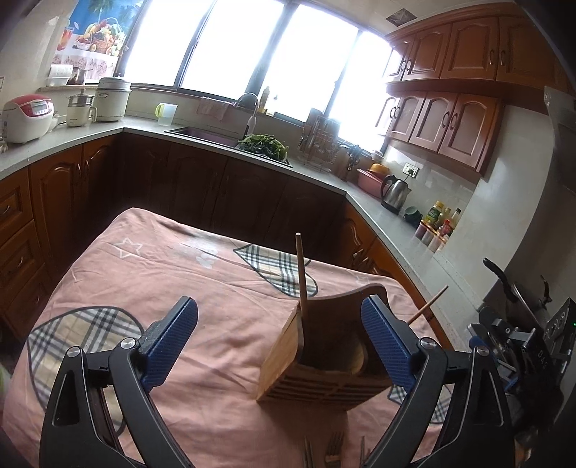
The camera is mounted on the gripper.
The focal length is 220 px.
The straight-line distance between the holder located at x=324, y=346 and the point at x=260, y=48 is 2078 millimetres.
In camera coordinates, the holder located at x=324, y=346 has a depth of 231 millimetres.
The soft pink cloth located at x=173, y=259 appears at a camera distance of 387 millimetres.
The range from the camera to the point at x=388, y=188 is 1369 millimetres.
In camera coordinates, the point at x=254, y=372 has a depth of 263 millimetres.
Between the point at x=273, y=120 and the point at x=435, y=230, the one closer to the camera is the point at x=435, y=230.
